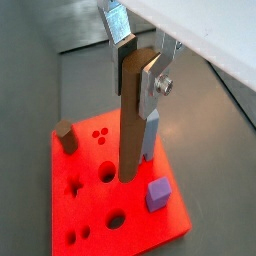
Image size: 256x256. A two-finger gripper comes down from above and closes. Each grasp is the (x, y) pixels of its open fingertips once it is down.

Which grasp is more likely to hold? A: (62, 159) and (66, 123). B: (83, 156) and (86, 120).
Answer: A

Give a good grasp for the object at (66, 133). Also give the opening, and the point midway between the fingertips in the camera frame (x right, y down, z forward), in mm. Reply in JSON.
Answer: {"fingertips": [[56, 149], [80, 130]], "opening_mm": 55, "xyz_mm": [-117, 17, 324]}

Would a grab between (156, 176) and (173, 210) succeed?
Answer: Yes

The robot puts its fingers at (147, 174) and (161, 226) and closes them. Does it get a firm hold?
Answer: Yes

